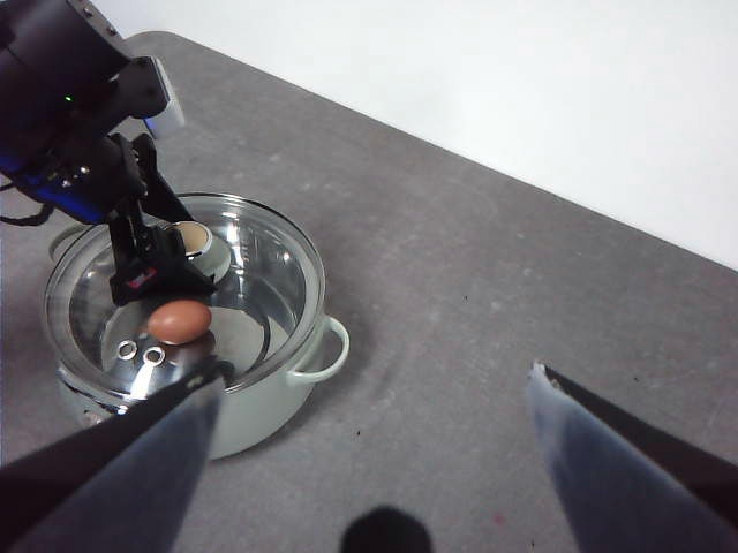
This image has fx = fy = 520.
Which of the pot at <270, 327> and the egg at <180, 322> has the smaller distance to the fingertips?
Closer one's the egg.

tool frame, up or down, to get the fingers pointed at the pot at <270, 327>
In the gripper's own frame, the vertical direction toward the pot at <270, 327> is down.

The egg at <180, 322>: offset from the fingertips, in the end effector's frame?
Go 0.176 m left, 0.136 m down and 0.304 m forward.

